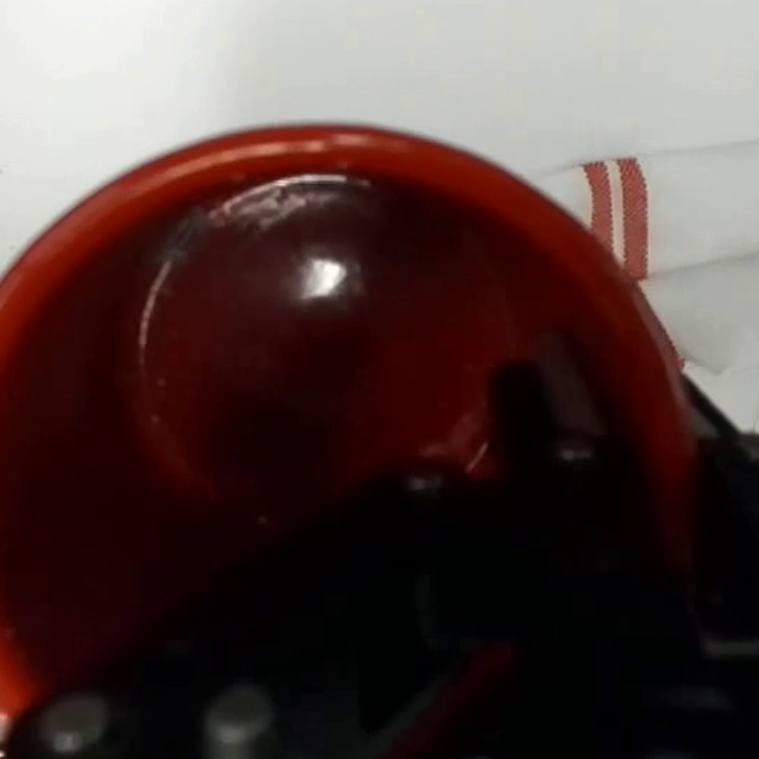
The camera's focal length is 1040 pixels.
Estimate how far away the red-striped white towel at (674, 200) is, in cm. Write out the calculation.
Physical size ≈ 4.8 cm
Edge pixels: (668, 152), (684, 267)
Size in the image = √((684 - 668)² + (267 - 152)²) = 116 px
Distance = focal length · physical size / size in the image = 1040 · 4.8 / 116 = 43.0 cm
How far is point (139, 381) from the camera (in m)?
0.18
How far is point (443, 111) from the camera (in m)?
0.41
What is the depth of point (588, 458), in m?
0.13
